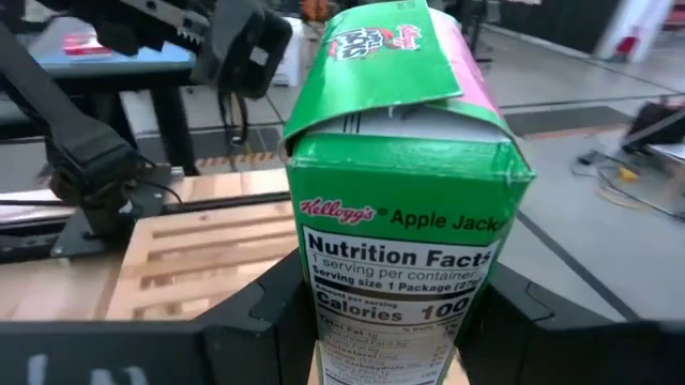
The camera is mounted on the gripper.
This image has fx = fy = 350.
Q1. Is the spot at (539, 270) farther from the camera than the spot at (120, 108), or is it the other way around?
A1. The spot at (539, 270) is farther.

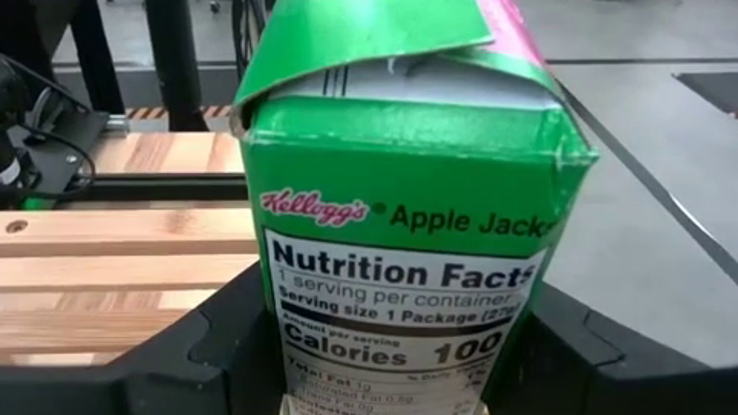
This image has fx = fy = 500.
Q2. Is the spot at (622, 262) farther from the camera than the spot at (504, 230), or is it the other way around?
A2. The spot at (622, 262) is farther.

